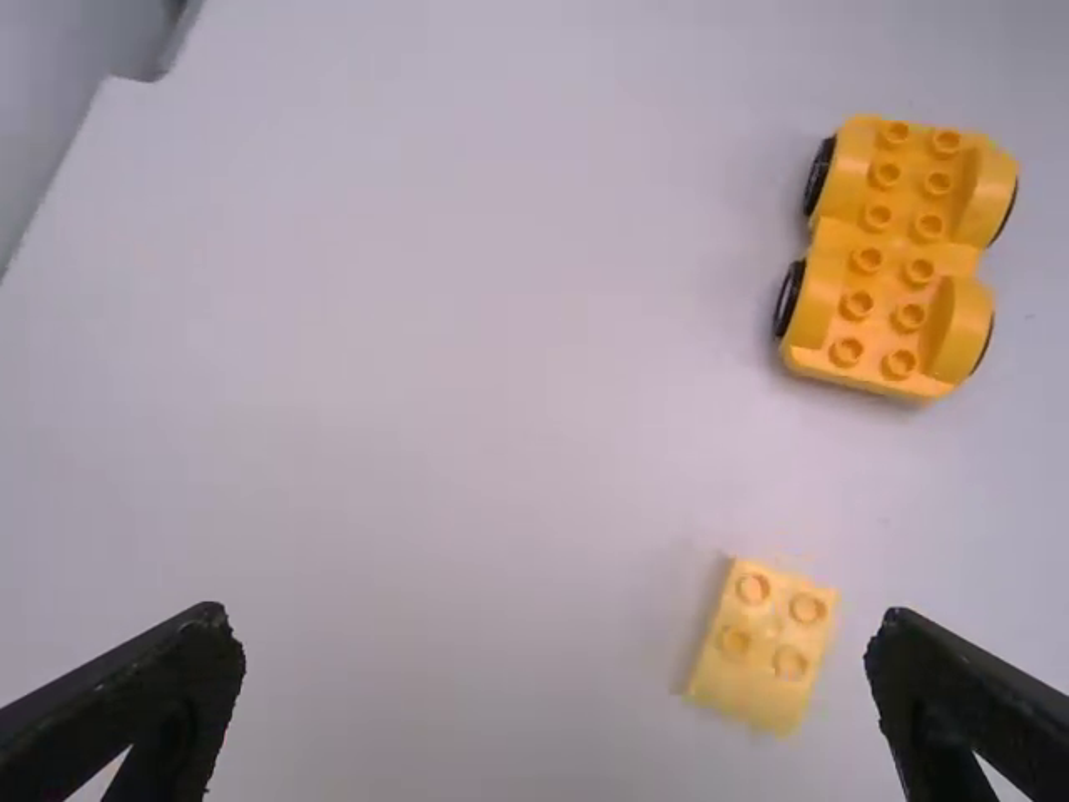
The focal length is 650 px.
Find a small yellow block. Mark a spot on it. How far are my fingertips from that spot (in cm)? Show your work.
Where the fingertips would meet: at (552, 644), depth ≈ 9.5 cm
Small yellow block: at (770, 627), depth ≈ 19.0 cm
Ahead = object depth − fingertip depth = 19.0 − 9.5 = 9.5 cm
Right of the fingertips ≈ 6.5 cm
Down from the fingertips ≈ 3.0 cm
Total distance = √(ahead² + right² + down²) = √(9.5² + 6.5² + 3.0²) = 11.9 cm
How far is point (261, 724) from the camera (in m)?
0.222
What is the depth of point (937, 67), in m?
0.246
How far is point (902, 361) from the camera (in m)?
0.203
